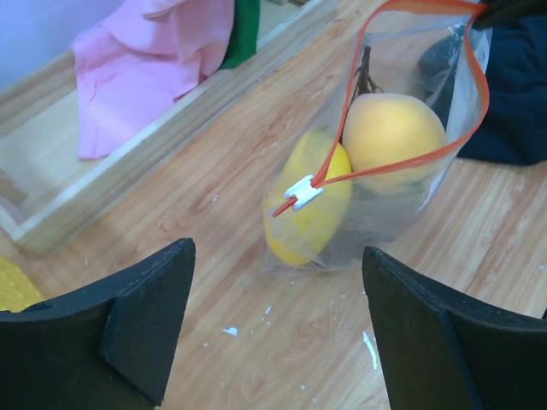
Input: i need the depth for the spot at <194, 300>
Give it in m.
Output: 0.354 m.
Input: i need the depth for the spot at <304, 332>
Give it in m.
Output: 0.330 m.
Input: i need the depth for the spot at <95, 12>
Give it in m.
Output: 0.531 m.
